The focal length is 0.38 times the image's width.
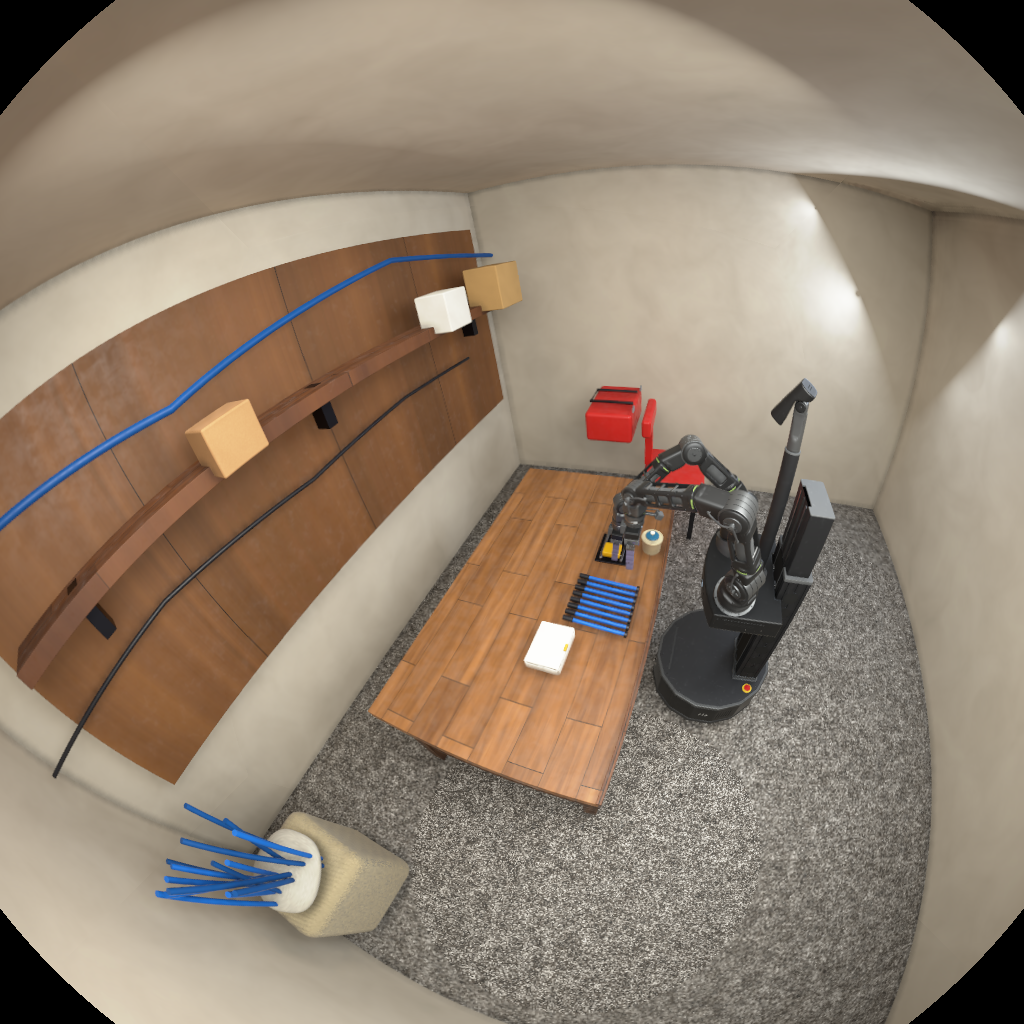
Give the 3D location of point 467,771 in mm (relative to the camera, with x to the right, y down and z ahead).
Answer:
(-221, 1286, 1632)

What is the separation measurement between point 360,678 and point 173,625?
1291 mm

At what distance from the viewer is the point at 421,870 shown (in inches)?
48.20

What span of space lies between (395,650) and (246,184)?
2513mm

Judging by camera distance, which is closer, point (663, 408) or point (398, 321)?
point (398, 321)

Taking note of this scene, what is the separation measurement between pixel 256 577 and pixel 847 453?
3858 millimetres

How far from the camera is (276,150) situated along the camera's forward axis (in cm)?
63.3

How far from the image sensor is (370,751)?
5.760 ft

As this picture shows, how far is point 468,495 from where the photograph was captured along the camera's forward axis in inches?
117.21

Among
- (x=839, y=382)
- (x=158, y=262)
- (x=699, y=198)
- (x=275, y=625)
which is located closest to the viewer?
(x=158, y=262)

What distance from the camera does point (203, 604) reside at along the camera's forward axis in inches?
42.62

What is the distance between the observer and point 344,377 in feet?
4.296

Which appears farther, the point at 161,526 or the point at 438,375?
the point at 438,375

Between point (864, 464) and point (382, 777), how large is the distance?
3982 mm

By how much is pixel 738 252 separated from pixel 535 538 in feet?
7.426

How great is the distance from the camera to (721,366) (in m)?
2.400

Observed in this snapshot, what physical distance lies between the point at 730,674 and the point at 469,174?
302.4cm

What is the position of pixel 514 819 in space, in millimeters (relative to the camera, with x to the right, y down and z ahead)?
(11, 1414, 1407)

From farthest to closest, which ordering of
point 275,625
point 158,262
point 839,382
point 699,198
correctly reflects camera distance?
1. point 839,382
2. point 699,198
3. point 275,625
4. point 158,262

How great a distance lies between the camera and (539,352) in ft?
9.667

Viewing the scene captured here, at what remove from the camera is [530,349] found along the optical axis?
9.710 ft

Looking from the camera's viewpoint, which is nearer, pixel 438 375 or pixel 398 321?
pixel 398 321

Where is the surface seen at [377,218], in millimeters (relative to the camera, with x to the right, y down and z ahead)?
(-735, -1603, 1623)
